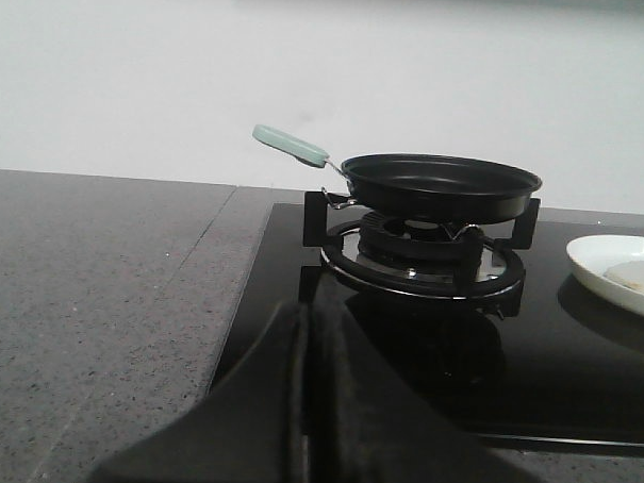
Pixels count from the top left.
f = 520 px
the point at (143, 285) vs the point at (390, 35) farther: The point at (390, 35)
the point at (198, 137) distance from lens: 72.1cm
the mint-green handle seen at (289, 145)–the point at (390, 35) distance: 37.6cm
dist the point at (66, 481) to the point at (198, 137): 56.2cm
